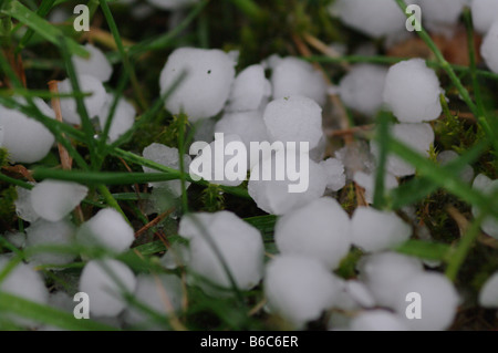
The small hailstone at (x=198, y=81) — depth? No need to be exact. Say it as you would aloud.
Eleven centimetres.

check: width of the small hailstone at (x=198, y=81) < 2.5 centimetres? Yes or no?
Yes.

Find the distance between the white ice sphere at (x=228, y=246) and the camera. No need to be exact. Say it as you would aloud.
Nine centimetres.

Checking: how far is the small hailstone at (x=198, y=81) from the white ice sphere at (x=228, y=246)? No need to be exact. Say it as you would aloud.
Three centimetres.

